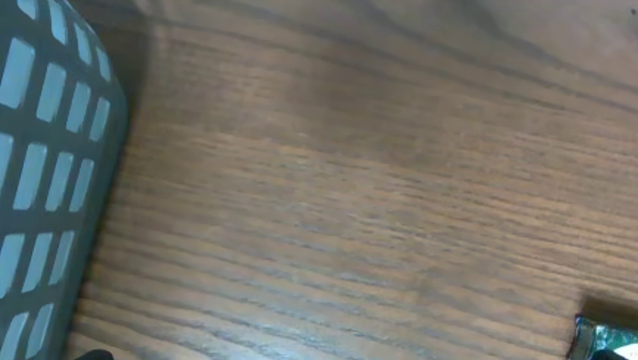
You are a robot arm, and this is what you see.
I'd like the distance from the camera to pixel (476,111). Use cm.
28.2 cm.
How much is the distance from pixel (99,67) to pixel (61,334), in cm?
It comes to 14.6 cm.
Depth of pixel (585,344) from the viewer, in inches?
Estimated at 9.7 in.
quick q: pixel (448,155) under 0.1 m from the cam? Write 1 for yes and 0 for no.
0
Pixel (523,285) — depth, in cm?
Pixel (523,285) sits about 26.7 cm away.
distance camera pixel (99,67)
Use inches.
Estimated at 9.4 in.
